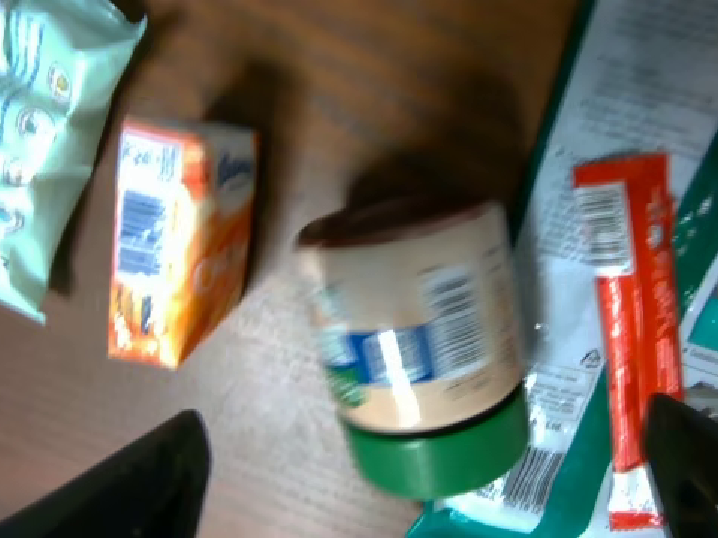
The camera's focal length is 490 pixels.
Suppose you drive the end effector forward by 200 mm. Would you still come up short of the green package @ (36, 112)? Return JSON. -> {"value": false}
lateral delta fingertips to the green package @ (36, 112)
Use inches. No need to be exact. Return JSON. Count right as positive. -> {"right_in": -5}
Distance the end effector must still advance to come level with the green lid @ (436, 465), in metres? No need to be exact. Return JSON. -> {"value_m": 0.03}
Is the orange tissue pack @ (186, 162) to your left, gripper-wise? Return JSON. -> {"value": true}
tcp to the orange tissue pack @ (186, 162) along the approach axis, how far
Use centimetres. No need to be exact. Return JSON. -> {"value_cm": 6}
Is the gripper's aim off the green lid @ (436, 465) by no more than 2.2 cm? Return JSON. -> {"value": false}
